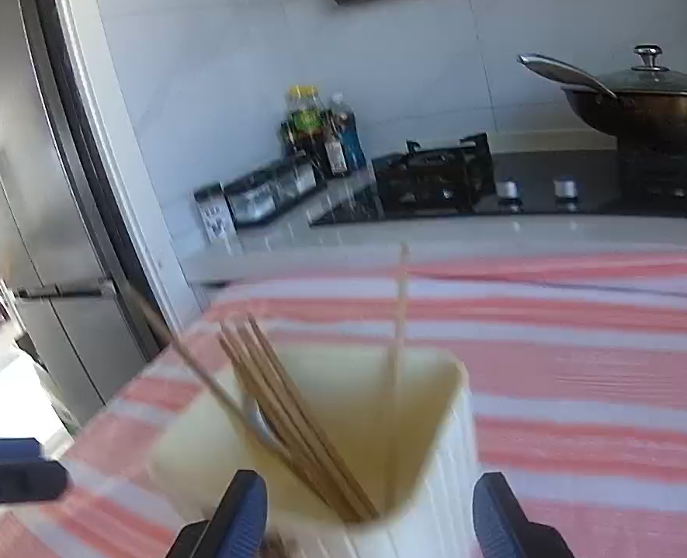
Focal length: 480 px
Nearer to camera: the spot at pixel (677, 416), or the spot at pixel (682, 497)?
A: the spot at pixel (682, 497) B: the spot at pixel (677, 416)
A
Find out if the spot at pixel (174, 175) is farther than 180 cm from the camera
A: No B: Yes
A
From where this photo was taken, how far away is the spot at pixel (247, 70)?
A: 54.9 cm B: 104.7 cm C: 199.9 cm D: 28.7 cm
B
How far is the spot at pixel (174, 175) to the spot at pixel (682, 497)?
A: 64.6 cm B: 91.7 cm
B
